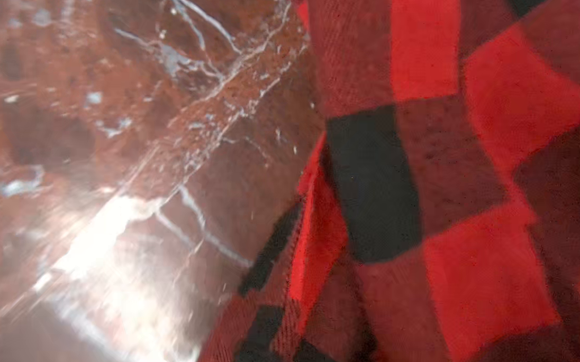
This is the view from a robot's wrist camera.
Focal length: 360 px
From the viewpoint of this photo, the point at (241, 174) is 13 centimeters away.
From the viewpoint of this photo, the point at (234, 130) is 13 centimeters away.
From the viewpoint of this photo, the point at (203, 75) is 13 centimeters away.
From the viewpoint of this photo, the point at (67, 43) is 12 centimeters away.
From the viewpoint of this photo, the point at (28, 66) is 12 centimeters away.
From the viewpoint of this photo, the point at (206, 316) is 13 centimeters away.
